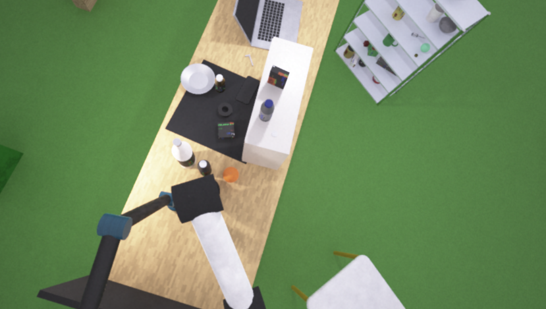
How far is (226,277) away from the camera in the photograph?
0.73m

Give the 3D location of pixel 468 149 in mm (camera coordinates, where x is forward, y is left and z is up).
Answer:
(2475, -1629, 44)

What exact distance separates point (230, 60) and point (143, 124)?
98.3 centimetres

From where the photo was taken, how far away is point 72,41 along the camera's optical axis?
2.23m

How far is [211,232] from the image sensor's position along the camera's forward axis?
2.300 feet

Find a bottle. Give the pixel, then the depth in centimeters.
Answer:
[267,110], 106.6 centimeters

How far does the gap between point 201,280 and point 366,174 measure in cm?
150.9

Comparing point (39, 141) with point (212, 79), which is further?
point (39, 141)

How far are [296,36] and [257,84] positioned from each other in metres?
0.36

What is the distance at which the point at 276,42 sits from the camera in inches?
49.40

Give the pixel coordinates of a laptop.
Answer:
[268, 19]

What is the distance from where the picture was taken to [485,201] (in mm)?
2374

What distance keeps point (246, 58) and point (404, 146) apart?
5.018 feet

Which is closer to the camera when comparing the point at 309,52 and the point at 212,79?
the point at 309,52

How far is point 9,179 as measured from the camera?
193.0cm

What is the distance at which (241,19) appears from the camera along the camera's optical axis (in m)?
1.44

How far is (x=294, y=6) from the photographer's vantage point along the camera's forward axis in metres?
1.67

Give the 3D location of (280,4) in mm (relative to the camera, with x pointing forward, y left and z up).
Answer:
(1654, -40, 839)
